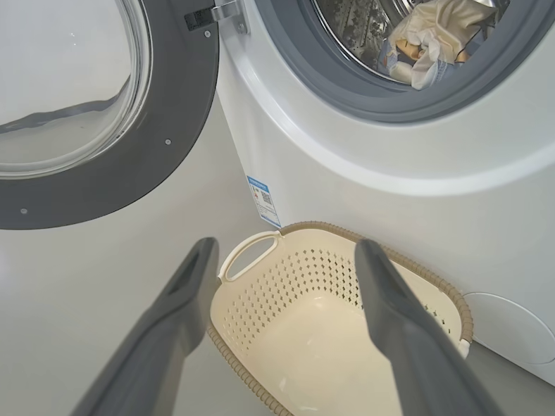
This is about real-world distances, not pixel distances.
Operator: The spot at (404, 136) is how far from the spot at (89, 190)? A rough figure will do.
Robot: 409 millimetres
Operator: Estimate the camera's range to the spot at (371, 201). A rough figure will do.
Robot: 460 millimetres
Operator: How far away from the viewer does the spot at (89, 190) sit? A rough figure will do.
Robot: 472 millimetres
